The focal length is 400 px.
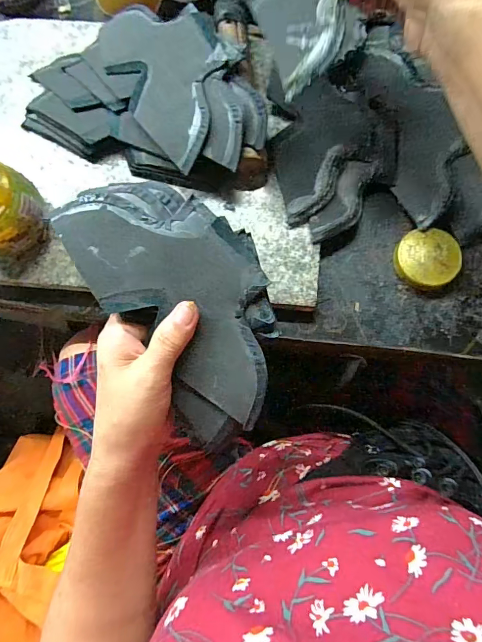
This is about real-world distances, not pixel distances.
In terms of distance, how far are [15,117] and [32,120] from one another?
24mm

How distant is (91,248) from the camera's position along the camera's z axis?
0.839 feet

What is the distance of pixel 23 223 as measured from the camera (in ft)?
1.045

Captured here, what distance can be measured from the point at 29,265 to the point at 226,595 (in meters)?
0.305

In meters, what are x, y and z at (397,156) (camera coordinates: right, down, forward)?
(0.148, -0.157, 0.376)

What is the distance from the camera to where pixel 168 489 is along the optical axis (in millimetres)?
400

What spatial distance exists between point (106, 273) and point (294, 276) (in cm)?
16.1

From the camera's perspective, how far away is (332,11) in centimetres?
27.0

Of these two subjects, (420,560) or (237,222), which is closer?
(420,560)

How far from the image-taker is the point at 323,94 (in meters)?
0.368

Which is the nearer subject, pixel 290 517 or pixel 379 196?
pixel 290 517

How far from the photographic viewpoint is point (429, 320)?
0.351m

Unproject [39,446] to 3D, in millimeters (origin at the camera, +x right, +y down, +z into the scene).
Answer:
(-272, 170, 536)

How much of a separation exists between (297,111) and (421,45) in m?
0.119

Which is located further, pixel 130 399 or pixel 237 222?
pixel 237 222

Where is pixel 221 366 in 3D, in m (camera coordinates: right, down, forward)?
(-0.013, 0.031, 0.265)

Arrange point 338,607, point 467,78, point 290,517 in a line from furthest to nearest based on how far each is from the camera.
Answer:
1. point 290,517
2. point 467,78
3. point 338,607

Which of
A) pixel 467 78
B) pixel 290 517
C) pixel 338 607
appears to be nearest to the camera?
pixel 338 607

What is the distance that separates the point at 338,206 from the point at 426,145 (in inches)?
4.49

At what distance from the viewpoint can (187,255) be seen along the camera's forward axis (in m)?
0.259

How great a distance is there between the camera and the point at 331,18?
0.884 ft

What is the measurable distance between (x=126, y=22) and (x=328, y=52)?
210 mm

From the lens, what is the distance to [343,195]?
1.163 ft
